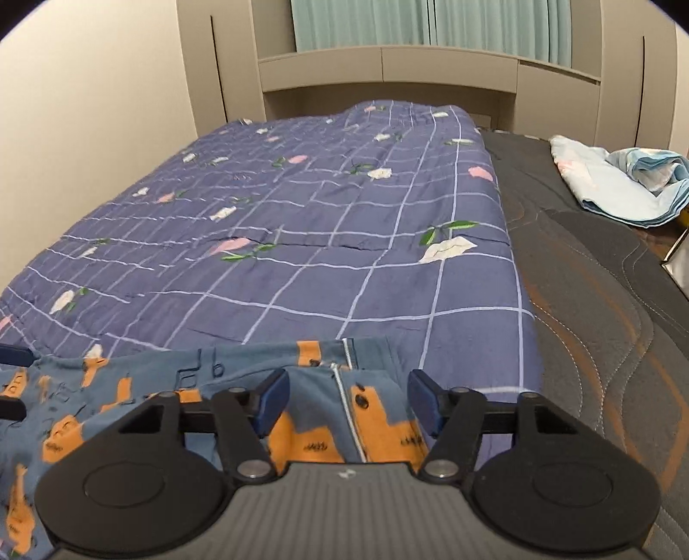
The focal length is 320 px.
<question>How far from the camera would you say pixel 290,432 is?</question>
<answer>16.8 centimeters</answer>
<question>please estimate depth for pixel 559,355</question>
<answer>24.8 centimeters</answer>
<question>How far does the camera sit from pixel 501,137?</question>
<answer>84.2 centimeters</answer>
